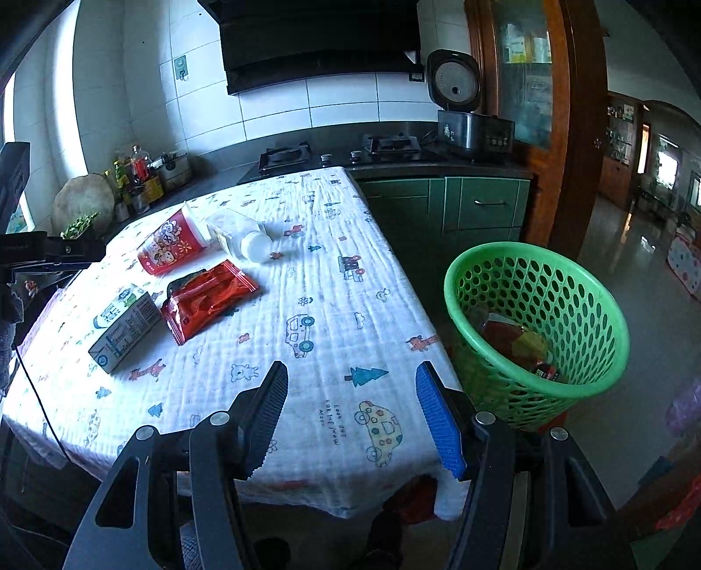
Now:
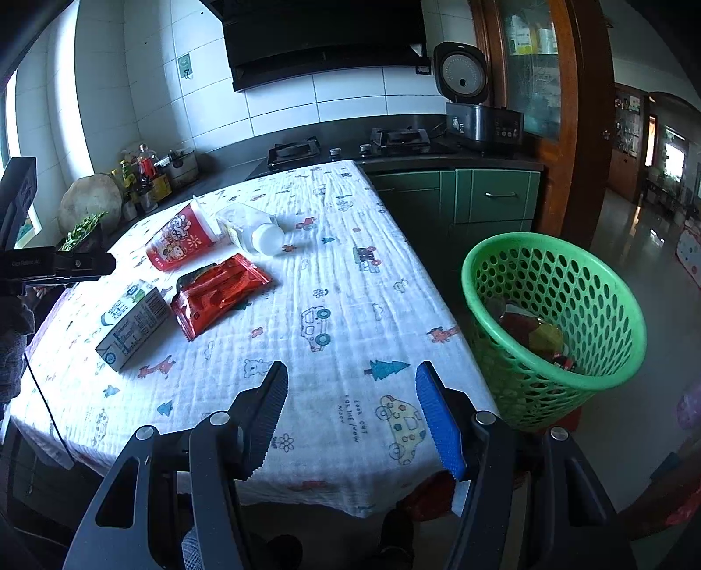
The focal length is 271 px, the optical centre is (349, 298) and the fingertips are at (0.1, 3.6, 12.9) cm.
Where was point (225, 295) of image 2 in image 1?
[214, 301]
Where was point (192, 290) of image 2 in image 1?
[182, 295]
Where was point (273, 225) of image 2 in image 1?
[261, 232]
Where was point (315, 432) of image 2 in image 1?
[296, 434]
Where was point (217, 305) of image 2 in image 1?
[206, 311]
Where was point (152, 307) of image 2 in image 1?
[143, 311]
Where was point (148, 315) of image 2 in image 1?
[140, 319]
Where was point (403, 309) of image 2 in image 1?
[384, 318]
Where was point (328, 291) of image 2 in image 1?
[313, 300]
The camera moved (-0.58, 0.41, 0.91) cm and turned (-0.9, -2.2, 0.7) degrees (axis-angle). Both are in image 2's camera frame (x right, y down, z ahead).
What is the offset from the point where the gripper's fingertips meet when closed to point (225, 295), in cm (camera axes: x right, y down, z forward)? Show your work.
Same point in image 1: (214, 301)
Lens distortion: small
Without the rotation = (214, 301) rotated by (0.9, 2.2, -0.7) degrees = (227, 298)
Disparity in y = 298 - 295 = 3 px, too small to triangulate
Depth by eye ~ 27.2 cm
Right of the camera ~ -13.4 cm
Down from the camera ~ -0.3 cm
Offset = (right, down, depth) - fingertips = (-13.4, -0.3, 27.2) - (0.1, 3.6, 12.9) = (-13.5, -3.9, 14.3) cm
If I closed now, would that point be between the fingertips? no
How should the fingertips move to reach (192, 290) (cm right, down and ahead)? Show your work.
Same point in image 1: (182, 295)
Lens distortion: too large to triangulate
Depth by eye ~ 26.5 cm
Right of the camera ~ -17.4 cm
Down from the camera ~ -0.9 cm
Offset = (right, down, depth) - fingertips = (-17.4, -0.9, 26.5) - (0.1, 3.6, 12.9) = (-17.5, -4.5, 13.6) cm
If I closed now, would that point be between the fingertips? no
